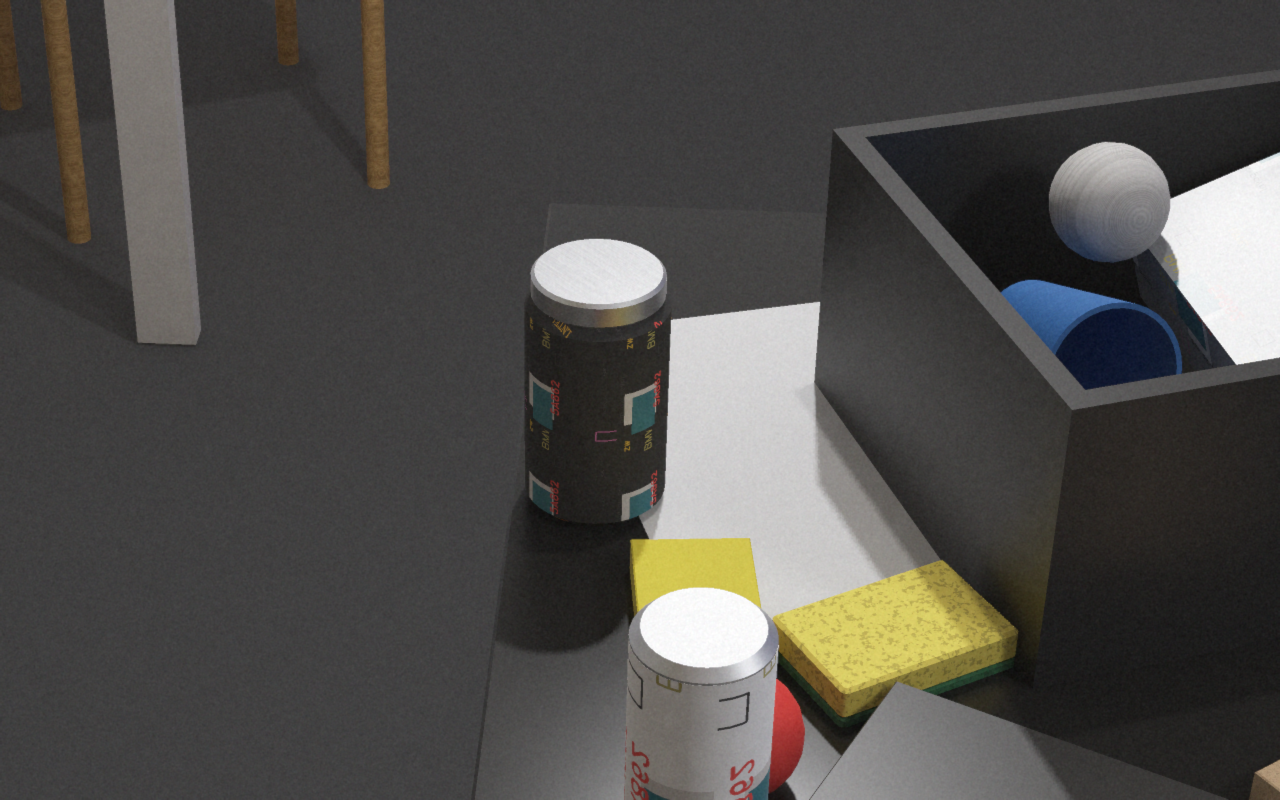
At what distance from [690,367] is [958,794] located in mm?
421

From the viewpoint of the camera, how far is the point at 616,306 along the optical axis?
1316 millimetres

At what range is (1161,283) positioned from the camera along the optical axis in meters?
1.423

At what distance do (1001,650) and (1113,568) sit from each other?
0.073m

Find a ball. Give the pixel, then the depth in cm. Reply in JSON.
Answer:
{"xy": [1109, 202], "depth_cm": 137.6}

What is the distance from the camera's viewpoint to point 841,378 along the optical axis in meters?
1.477

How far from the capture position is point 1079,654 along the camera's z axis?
128.3 centimetres

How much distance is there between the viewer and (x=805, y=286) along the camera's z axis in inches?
63.71

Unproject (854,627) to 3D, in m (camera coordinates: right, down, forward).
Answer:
(0.109, 0.115, 1.284)

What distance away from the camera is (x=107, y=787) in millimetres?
2240

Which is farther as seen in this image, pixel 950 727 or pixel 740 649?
pixel 950 727

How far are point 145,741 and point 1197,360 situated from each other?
1.206 meters

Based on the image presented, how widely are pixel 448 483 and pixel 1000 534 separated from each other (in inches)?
55.23

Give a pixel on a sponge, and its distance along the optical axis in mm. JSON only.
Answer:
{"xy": [893, 641], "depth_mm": 1276}

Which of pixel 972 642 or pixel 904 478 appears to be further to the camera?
pixel 904 478

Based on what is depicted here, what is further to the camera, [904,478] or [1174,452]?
[904,478]

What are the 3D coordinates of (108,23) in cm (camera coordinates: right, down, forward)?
(-55.4, -39.2, 263.7)

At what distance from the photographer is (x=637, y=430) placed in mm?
1360

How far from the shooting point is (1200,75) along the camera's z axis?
3.508 m
